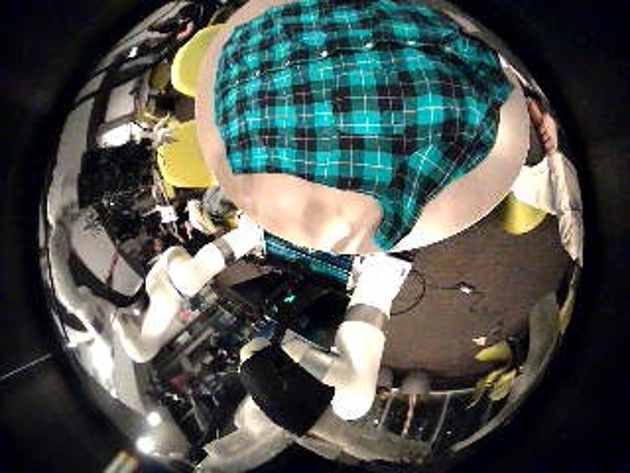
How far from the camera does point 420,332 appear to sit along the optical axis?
3.871 feet

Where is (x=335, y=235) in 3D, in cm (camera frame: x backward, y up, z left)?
(-30.9, -0.6, -5.3)

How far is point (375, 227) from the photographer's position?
0.26 metres

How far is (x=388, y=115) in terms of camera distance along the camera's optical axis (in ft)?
0.53

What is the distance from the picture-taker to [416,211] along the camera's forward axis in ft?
0.64

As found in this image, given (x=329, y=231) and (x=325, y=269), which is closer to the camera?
(x=329, y=231)

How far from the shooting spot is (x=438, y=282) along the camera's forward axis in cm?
90.8

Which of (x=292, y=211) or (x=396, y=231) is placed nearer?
(x=396, y=231)

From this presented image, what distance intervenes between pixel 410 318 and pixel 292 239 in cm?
157.1

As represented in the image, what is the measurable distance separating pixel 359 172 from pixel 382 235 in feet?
0.37

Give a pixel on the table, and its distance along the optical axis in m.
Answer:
(325, 207), 0.293 m

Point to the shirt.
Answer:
[365, 109]

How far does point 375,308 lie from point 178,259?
1.671 ft

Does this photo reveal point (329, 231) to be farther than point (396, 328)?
No

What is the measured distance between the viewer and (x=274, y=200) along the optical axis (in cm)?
35.2

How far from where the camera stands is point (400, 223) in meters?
0.22

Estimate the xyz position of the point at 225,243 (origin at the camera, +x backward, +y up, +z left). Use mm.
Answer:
(-439, -35, 274)

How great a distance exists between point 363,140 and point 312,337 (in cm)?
42.6

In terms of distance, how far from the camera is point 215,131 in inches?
13.77
